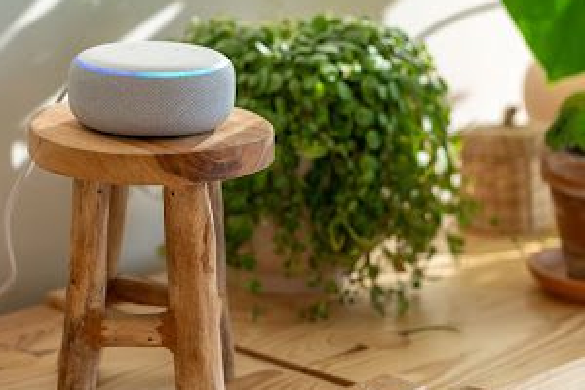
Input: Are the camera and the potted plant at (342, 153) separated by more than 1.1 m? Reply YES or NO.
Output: YES
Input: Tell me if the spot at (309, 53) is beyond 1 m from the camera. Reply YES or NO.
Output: YES
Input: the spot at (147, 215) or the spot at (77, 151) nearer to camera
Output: The spot at (77, 151) is nearer.
